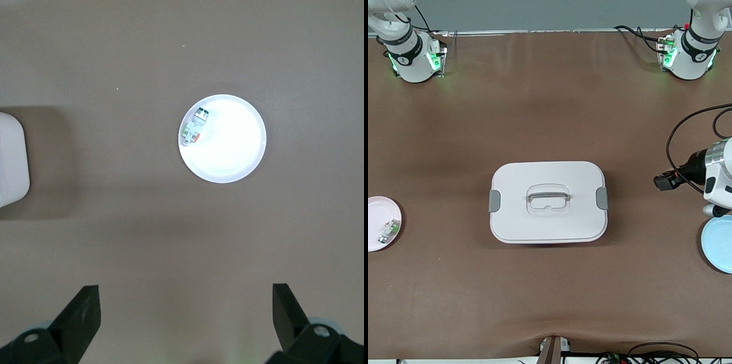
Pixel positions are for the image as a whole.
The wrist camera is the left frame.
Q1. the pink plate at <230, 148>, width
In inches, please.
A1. 7.3 in.

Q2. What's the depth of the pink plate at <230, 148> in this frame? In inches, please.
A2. 25.0 in.

